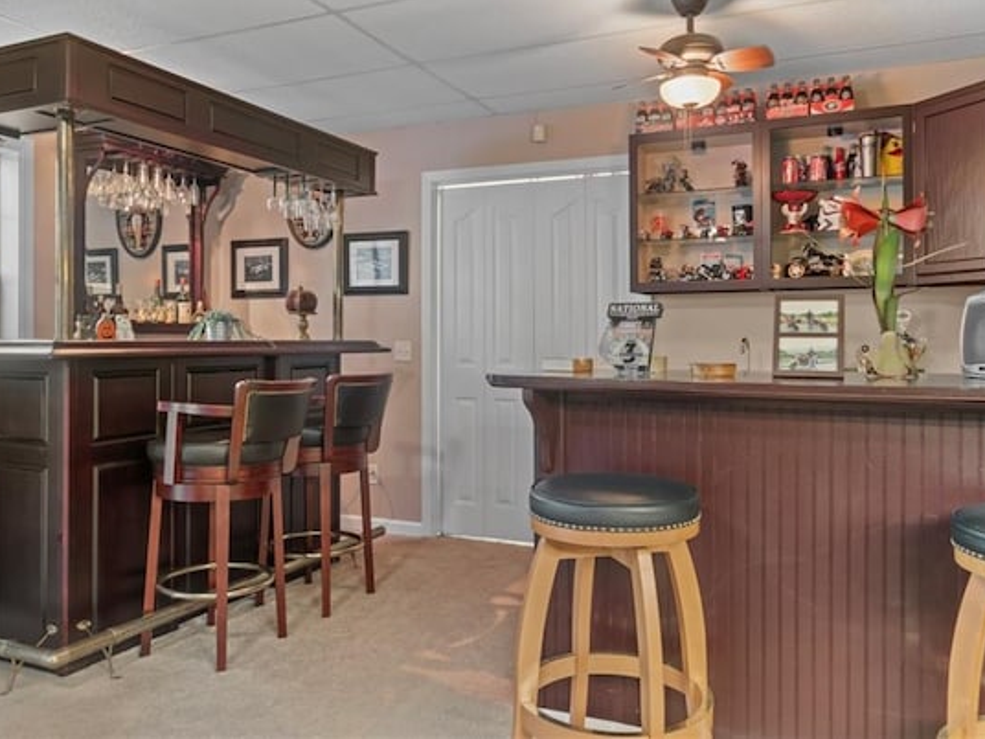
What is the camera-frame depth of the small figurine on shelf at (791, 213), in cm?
366.2
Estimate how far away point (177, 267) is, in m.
4.879
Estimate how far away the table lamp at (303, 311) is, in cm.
421.1
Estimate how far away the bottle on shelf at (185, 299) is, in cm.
484.0
